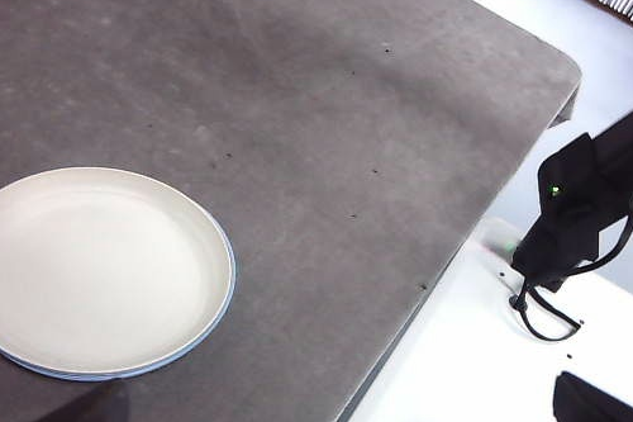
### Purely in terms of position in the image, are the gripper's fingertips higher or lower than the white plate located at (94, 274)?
In the image, the gripper's fingertips appear lower than the white plate located at (94, 274).

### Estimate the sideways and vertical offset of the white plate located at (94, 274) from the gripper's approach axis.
Move 0.210 metres left and 0.115 metres down.

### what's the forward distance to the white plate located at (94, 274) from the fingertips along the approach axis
Roughly 0.342 metres.

